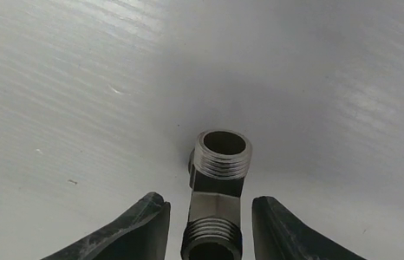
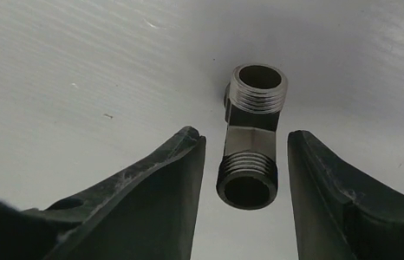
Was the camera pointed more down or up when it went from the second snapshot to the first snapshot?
up
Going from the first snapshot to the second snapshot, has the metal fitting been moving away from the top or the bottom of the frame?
the bottom
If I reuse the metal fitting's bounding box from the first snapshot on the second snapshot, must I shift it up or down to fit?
up
